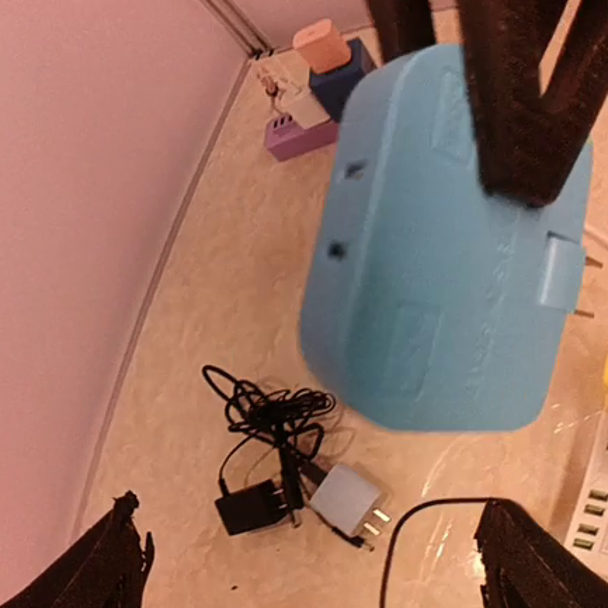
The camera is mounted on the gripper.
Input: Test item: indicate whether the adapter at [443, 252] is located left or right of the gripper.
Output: Right, judging by the image.
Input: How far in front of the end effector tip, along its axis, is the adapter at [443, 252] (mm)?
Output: 6 millimeters forward.
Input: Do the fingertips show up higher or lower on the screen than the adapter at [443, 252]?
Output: In the photo, the fingertips appear lower than the adapter at [443, 252].
